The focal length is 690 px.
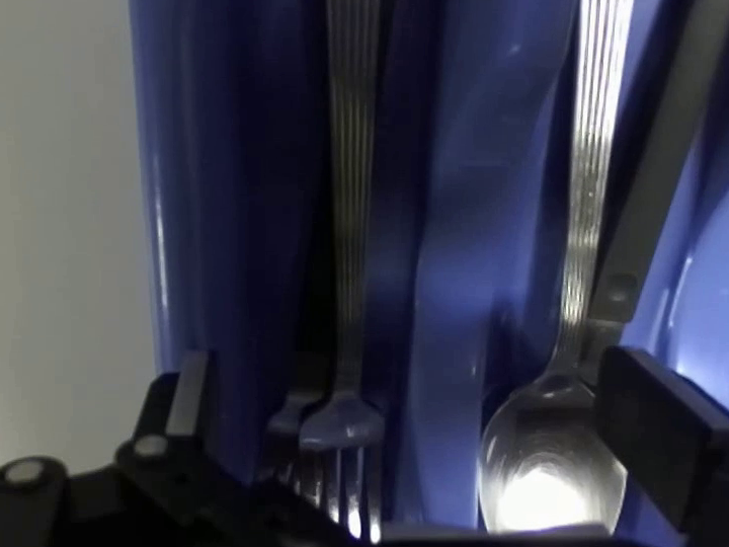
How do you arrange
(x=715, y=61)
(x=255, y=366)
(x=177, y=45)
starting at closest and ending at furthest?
(x=177, y=45) → (x=715, y=61) → (x=255, y=366)

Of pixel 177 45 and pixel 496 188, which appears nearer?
pixel 177 45

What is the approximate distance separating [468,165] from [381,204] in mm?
24

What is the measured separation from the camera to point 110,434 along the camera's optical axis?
0.21m

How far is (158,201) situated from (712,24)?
0.445ft

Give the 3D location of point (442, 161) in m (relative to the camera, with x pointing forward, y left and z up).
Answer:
(0.180, -0.019, 0.028)

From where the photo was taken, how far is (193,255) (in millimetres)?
172

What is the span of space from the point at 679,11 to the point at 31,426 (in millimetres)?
215

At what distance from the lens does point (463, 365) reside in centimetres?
20.2

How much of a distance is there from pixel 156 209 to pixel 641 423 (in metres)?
0.12

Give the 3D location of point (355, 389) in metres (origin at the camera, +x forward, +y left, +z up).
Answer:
(0.208, 0.003, -0.035)

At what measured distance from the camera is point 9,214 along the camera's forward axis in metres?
0.18

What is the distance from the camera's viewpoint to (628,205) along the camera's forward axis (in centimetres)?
19.0

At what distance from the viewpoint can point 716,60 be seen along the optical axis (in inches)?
7.08

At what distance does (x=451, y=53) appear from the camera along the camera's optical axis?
6.72 inches

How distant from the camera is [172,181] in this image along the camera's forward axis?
0.16 m

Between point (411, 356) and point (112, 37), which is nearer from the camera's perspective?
point (112, 37)

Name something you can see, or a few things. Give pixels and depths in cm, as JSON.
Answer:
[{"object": "dark-handled utensil", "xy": [676, 134], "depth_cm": 18.4}, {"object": "dark-handled fork", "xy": [282, 426], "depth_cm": 20.7}, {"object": "silver spoon", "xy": [591, 134], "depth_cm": 18.1}, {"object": "ribbed silver fork", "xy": [352, 184], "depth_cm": 18.4}]
